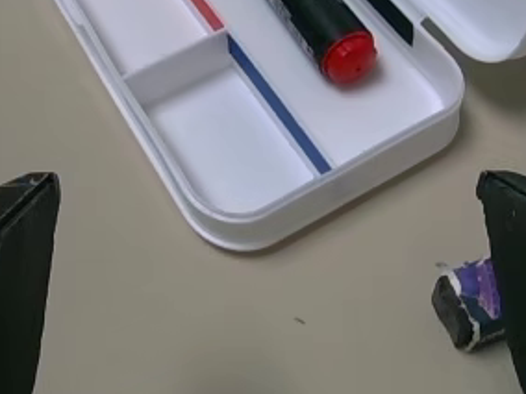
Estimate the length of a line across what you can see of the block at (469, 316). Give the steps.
Actual span ~ 1.8 cm
Endpoints: (459, 267), (476, 346)
Span in the image = sqrt((476 - 459)**2 + (346 - 267)**2) = 81 px
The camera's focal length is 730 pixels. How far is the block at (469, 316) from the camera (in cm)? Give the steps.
Distance from the camera = focal length * actual span / span in the image = 730 * 1.8 / 81 = 16.2 cm
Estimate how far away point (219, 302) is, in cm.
18.4
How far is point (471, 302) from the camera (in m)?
0.17
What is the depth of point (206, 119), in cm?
21.1
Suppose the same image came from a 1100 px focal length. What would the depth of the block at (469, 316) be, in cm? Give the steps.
Distance from the camera = focal length * actual span / span in the image = 1100 * 1.8 / 81 = 24.4 cm
